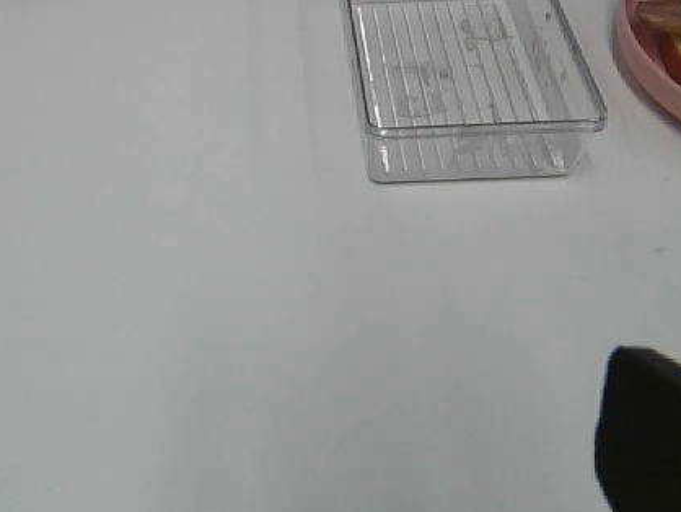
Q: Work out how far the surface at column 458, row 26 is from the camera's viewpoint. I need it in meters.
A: 0.565 m
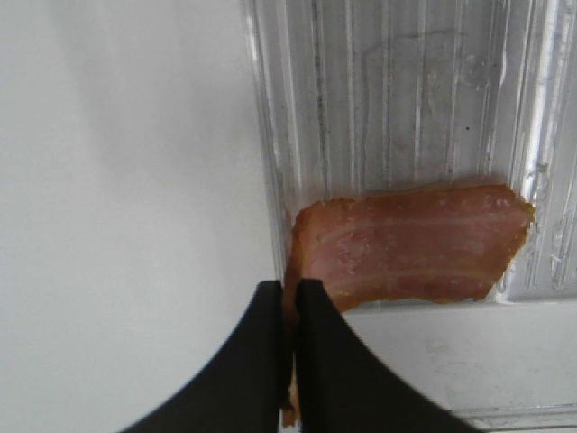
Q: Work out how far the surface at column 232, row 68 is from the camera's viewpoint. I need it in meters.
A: 0.144 m
